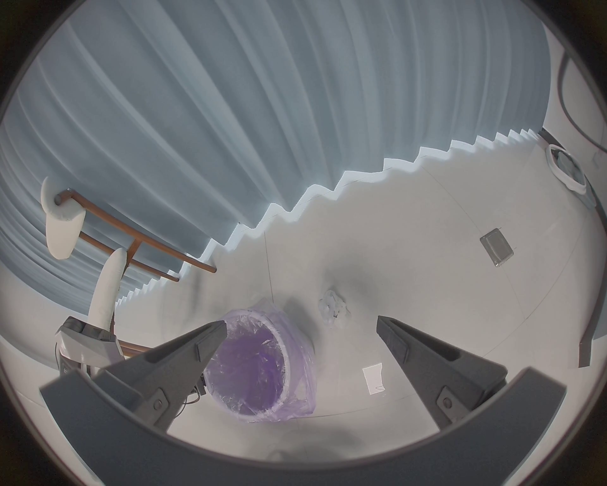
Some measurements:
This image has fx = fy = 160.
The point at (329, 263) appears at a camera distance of 56.3 centimeters.
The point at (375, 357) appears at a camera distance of 37.4 centimeters.
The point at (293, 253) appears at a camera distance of 63.5 centimeters.
